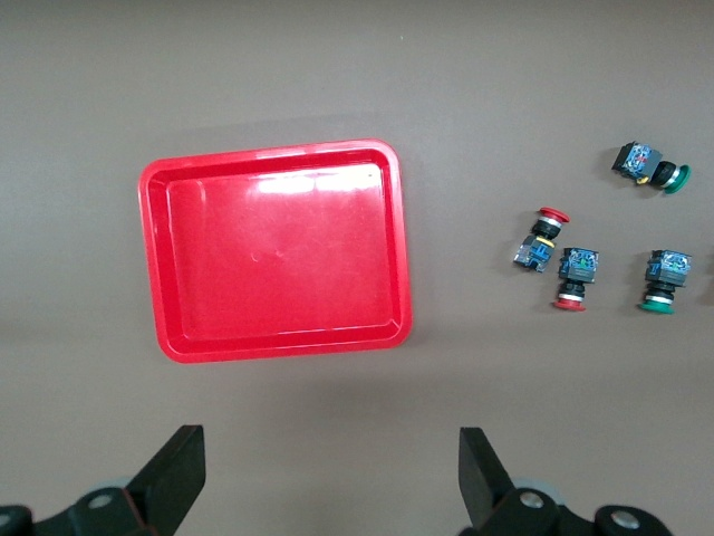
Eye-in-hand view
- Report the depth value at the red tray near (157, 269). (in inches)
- Somewhere near 22.0 in.
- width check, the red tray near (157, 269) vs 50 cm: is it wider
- Nope
